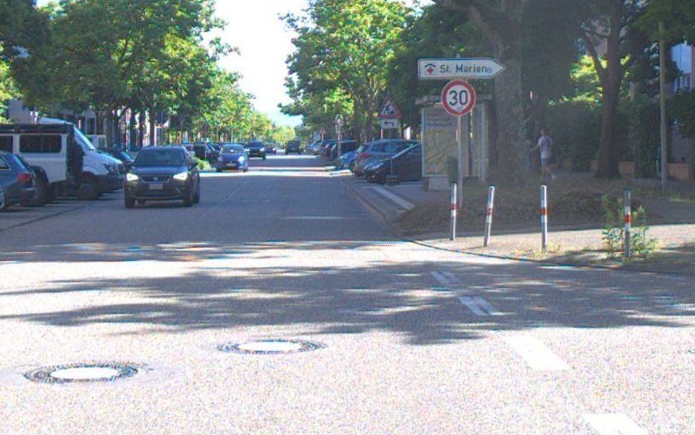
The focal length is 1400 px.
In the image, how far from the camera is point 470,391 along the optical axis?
335 inches

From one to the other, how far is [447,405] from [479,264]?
9639 millimetres

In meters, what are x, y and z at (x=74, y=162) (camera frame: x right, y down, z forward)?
(-7.15, -1.38, 36.59)

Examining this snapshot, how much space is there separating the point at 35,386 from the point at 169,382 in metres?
0.84

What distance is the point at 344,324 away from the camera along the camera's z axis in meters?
11.5

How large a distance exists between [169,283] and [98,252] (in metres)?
5.22

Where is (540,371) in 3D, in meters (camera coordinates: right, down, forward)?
(1.25, 0.95, 9.12)

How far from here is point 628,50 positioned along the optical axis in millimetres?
37830

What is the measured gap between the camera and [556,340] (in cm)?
1046

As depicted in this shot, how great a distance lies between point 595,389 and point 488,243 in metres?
12.2

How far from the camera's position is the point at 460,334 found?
10913mm

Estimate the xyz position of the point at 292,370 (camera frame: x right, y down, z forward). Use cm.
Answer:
(-36, 95, 918)

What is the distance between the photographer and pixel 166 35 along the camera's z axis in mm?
69261

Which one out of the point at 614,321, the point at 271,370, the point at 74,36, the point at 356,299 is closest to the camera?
the point at 271,370

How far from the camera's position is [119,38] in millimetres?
68650

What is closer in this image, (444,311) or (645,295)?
(444,311)

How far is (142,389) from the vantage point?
28.4ft

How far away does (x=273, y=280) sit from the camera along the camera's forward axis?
51.1 feet

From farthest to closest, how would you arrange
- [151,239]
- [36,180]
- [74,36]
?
[74,36] → [36,180] → [151,239]

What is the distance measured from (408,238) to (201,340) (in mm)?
12697

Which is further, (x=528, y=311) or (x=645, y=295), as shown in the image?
(x=645, y=295)

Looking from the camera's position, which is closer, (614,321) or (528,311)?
(614,321)

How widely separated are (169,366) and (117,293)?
494cm
